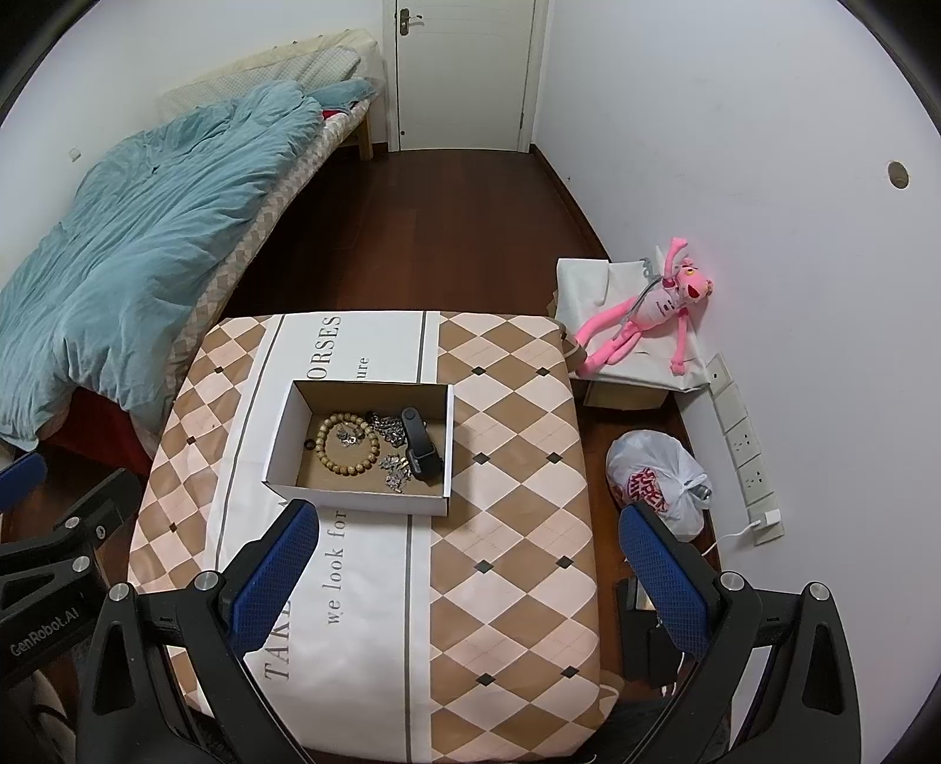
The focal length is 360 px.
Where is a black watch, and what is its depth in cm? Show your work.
Position in the image: (421, 446)
Endpoints: (407, 407), (431, 481)
Apparent size = √((431 − 407)² + (481 − 407)²) = 78 px
Physical size ≈ 8.1 cm
Depth = focal length × physical size ÷ apparent size = 360 × 8.1 ÷ 78 = 37.4 cm
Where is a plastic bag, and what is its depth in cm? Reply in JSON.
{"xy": [658, 481], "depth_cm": 65.8}
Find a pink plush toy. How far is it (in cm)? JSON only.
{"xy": [640, 311], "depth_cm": 81.0}
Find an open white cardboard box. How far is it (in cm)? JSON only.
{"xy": [352, 497], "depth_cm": 31.4}
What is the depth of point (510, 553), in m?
0.344
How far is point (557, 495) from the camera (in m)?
0.378
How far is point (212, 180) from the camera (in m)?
0.582
